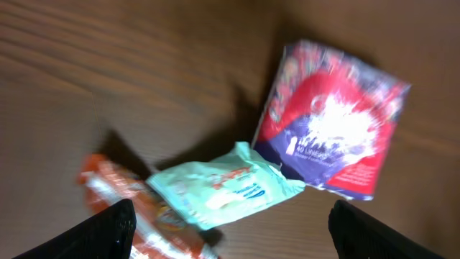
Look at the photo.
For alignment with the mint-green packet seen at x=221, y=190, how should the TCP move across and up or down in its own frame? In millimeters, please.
9 millimeters left, then 66 millimeters down.

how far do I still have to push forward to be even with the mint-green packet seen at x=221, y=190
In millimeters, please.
Approx. 91 millimeters.

